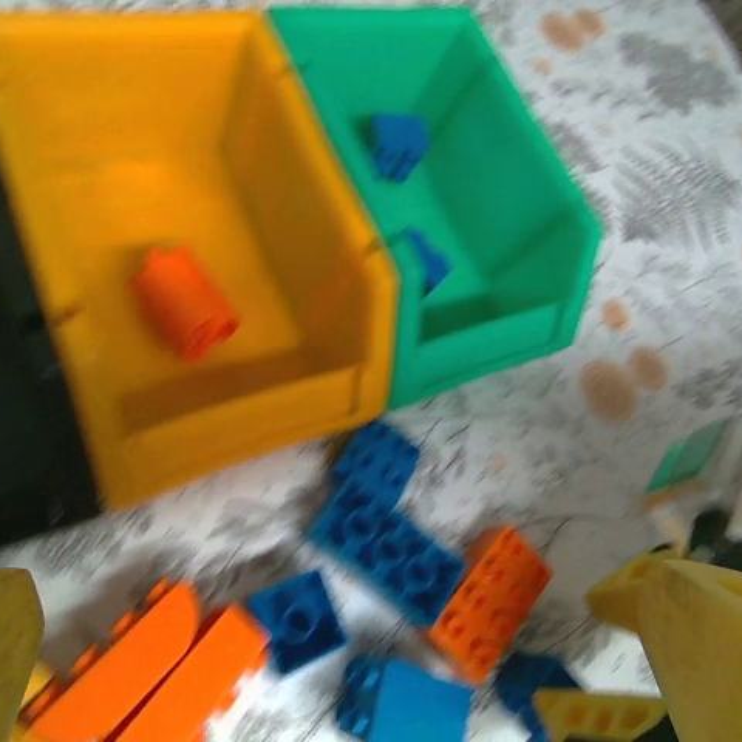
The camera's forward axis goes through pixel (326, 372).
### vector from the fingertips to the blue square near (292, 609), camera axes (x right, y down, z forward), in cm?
(-1.5, 5.8, 14.0)

